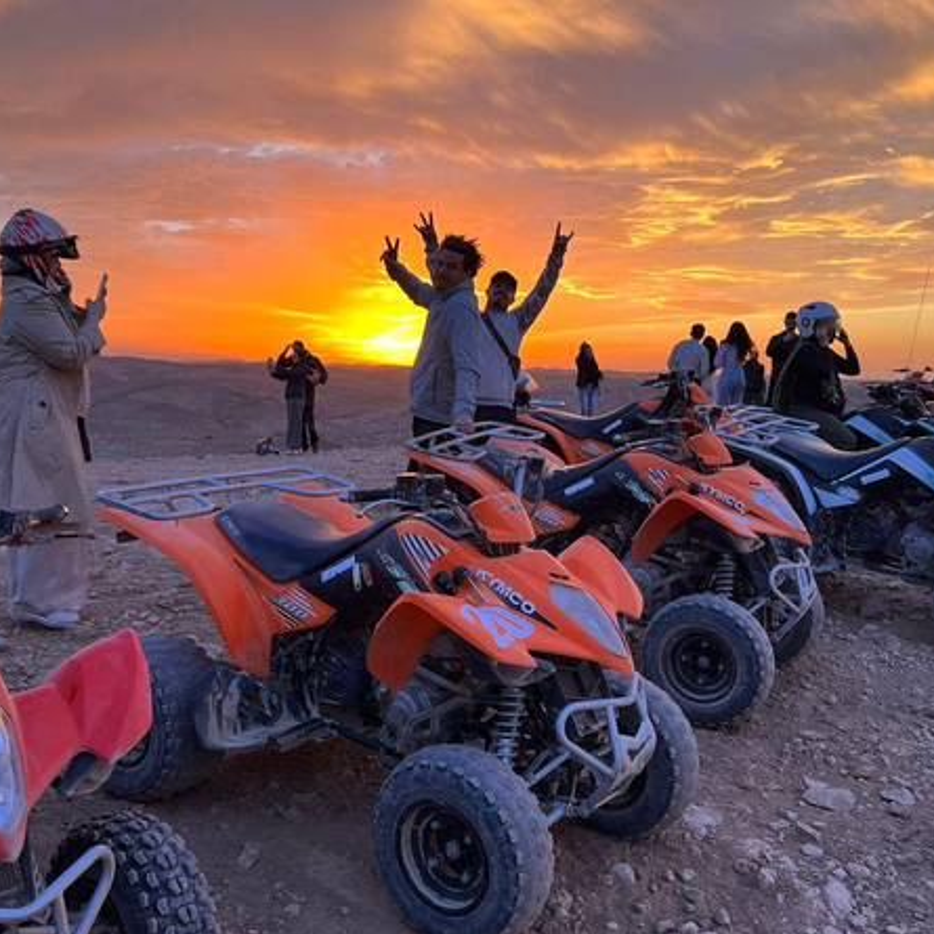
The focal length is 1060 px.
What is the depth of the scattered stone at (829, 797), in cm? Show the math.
Opposite edges: (803, 790), (855, 804)
True size ≈ 22.0 cm
Apparent size = √((855 - 803)² + (804 - 790)²) = 54 px
Distance from the camera = focal length · true size / apparent size = 1060 · 22.0 / 54 = 431.9 cm
